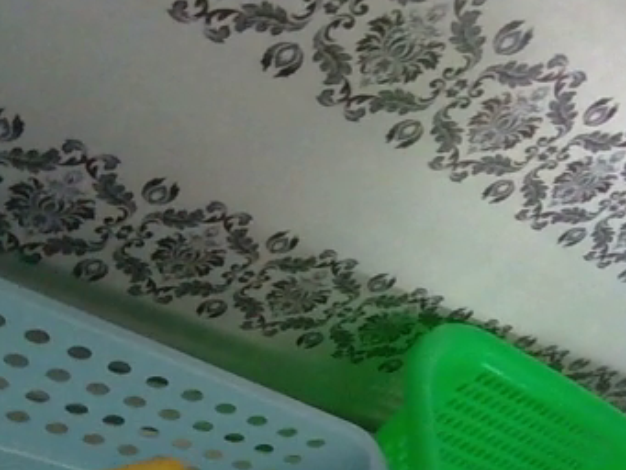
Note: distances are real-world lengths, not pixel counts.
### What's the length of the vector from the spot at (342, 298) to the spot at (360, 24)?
From the spot at (342, 298) to the spot at (360, 24) it is 15.6 cm.

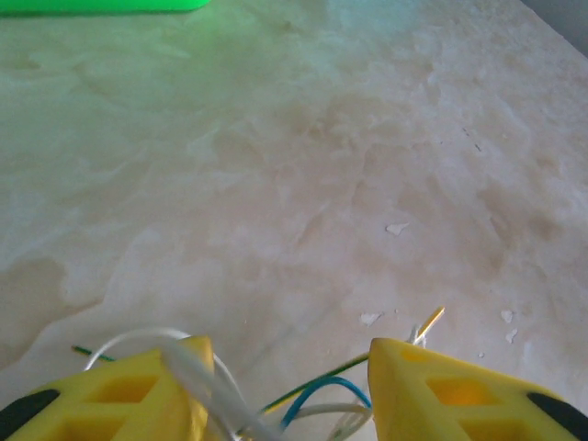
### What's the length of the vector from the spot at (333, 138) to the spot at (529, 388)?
From the spot at (333, 138) to the spot at (529, 388) it is 15.6 cm.

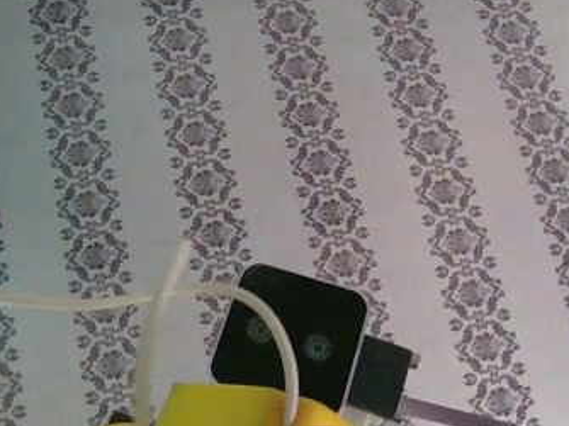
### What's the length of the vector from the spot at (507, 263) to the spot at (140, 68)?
From the spot at (507, 263) to the spot at (140, 68) it is 47.6 cm.

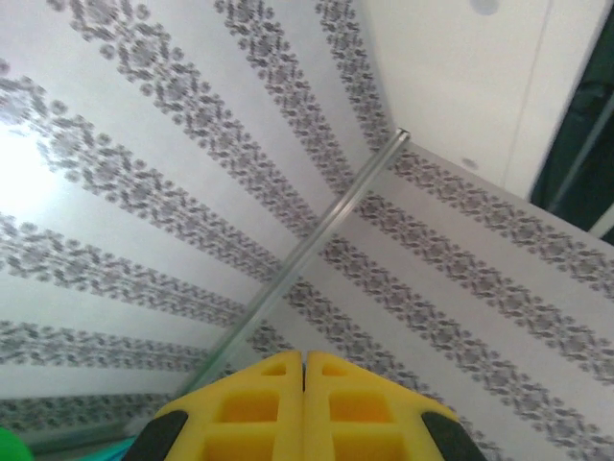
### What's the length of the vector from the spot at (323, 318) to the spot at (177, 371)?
From the spot at (323, 318) to the spot at (177, 371) it is 34.8 cm.

